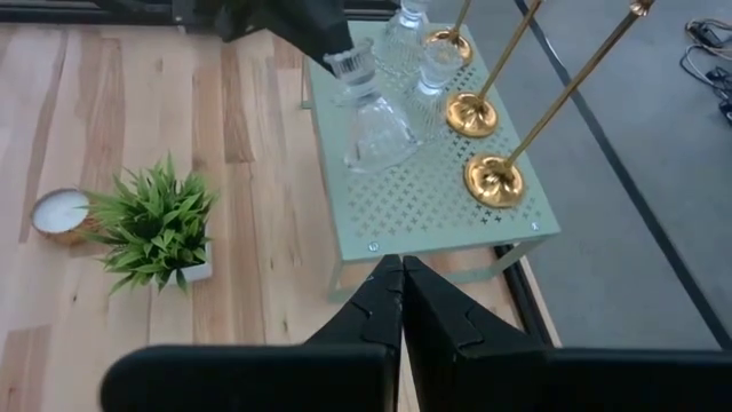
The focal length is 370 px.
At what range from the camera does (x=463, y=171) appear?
39.9cm

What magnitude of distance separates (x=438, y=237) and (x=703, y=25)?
347.9 centimetres

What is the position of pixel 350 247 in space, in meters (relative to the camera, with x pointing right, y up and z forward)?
(-0.013, -0.037, 0.332)

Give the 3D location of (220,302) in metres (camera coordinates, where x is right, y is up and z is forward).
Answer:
(-0.172, -0.113, 0.436)

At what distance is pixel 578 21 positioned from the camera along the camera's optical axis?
242.9 cm

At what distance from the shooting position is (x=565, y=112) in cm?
198.3

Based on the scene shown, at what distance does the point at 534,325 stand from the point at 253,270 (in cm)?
36.5

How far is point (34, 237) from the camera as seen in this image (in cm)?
43.0

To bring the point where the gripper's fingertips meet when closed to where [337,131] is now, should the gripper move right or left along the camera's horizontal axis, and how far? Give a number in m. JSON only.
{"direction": "left", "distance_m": 0.040}

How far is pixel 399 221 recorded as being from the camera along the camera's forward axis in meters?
0.354

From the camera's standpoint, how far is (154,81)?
0.565m

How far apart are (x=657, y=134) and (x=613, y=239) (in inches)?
32.70

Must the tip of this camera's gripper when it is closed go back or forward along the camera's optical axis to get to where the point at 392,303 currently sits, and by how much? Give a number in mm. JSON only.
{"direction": "back", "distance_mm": 36}

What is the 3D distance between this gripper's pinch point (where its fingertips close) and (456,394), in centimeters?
5.2

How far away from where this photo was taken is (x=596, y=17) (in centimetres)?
248.0

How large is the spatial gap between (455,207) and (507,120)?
149 millimetres

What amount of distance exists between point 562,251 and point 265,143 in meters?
1.445

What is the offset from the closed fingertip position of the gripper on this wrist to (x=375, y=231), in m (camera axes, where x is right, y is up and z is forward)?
(-0.001, -0.005, 0.235)

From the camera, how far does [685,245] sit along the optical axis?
1.691 metres

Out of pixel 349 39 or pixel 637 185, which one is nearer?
pixel 349 39

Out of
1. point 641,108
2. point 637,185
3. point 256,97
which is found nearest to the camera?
point 256,97

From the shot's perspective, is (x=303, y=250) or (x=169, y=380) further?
(x=303, y=250)

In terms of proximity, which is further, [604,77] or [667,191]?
[604,77]

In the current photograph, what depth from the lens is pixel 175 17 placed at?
606 mm

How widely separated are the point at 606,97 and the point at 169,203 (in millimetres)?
2431

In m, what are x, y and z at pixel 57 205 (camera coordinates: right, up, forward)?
(-0.352, 0.002, 0.420)

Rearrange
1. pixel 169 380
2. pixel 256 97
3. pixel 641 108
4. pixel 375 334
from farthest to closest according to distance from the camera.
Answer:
pixel 641 108, pixel 256 97, pixel 375 334, pixel 169 380
